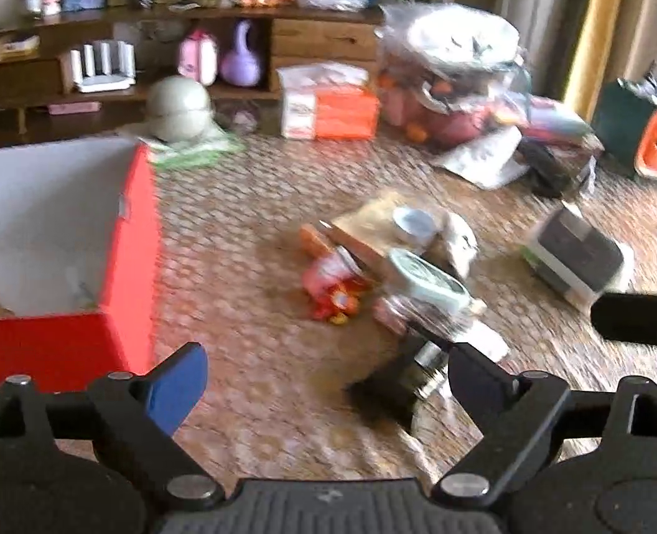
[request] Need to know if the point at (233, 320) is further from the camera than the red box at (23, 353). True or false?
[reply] true
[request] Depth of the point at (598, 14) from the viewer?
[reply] Its depth is about 133.0 cm.
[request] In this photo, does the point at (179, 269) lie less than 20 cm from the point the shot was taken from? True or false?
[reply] false
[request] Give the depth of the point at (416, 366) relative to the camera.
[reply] The point at (416, 366) sits about 30.7 cm away.
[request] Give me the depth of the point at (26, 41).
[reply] Around 142.9 cm.
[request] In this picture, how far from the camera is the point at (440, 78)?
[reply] Somewhere near 61.7 cm.
